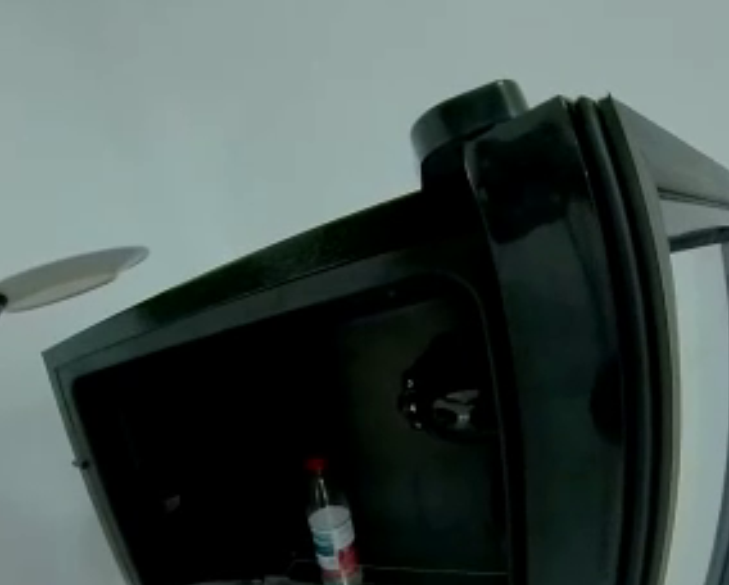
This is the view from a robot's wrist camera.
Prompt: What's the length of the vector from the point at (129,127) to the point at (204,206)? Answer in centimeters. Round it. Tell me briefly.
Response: I get 28 centimetres.

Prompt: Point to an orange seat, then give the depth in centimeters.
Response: I'd need a view that shows the orange seat, and this one doesn't.

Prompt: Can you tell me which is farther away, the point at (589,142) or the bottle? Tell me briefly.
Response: The bottle is the farther one.

